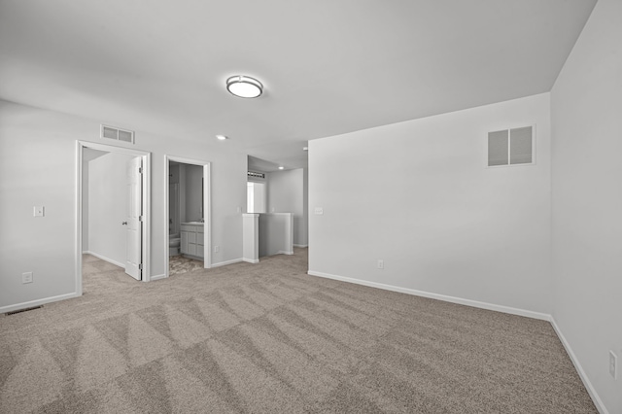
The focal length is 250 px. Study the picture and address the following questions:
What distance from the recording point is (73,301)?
3250 millimetres

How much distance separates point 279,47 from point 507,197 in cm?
297

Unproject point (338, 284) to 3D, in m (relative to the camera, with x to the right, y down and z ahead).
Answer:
(0.45, 1.26, 4.02)

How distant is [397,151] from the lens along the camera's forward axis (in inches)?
146

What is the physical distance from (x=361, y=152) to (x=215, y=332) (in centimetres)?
322

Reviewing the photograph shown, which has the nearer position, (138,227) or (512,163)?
(512,163)

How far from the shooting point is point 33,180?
310cm

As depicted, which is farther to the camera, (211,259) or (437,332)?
(211,259)

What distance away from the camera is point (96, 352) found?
6.81 feet

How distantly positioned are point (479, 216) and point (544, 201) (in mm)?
618

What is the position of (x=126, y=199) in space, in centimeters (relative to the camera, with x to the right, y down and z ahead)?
(-347, -14, 467)

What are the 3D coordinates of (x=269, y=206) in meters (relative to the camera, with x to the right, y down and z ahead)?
(-1.45, -0.02, 8.67)

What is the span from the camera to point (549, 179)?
8.87 ft

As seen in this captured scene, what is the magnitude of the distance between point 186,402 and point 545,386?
2.38 metres

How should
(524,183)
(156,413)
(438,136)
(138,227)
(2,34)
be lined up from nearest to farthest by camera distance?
(156,413) < (2,34) < (524,183) < (438,136) < (138,227)

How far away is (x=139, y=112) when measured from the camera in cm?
325

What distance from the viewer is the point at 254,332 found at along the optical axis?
2387 millimetres

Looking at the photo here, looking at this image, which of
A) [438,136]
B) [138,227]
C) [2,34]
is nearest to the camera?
[2,34]

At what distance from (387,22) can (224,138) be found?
3564 millimetres

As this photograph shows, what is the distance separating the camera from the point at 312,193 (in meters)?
4.63

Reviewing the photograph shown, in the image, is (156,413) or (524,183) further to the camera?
(524,183)

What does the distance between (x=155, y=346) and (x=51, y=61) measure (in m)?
2.62

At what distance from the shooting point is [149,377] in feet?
5.74
